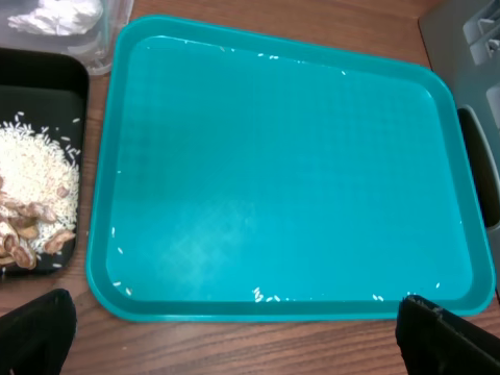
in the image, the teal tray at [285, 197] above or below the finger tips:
above
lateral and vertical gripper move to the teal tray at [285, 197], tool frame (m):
right: 0.049, then down: 0.087
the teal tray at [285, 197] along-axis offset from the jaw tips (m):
0.233
